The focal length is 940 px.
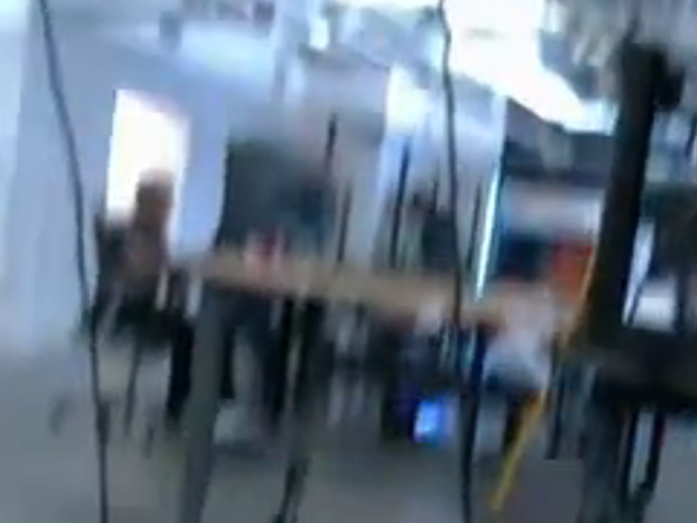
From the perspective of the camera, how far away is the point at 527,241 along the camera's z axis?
11.828 ft

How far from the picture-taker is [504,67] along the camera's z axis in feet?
13.39

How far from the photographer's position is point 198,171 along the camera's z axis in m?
4.38

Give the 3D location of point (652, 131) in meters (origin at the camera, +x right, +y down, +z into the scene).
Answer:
(0.349, -0.154, 1.053)

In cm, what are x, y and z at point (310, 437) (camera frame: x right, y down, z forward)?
(-14.6, 75.4, 410.6)

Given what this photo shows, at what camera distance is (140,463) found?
4.33m

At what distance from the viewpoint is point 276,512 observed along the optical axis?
378.1 centimetres

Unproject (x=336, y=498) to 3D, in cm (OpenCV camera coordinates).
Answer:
(-4.1, 101.0, 405.2)

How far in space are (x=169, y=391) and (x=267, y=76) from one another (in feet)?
4.74

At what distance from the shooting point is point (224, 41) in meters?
4.47

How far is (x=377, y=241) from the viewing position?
406.1cm

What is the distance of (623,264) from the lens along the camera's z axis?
1.07 m

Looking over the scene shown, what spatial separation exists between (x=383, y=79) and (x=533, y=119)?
770 millimetres

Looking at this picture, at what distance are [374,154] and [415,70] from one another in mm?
410

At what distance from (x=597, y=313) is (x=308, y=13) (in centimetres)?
344.5

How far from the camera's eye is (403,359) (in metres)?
3.96
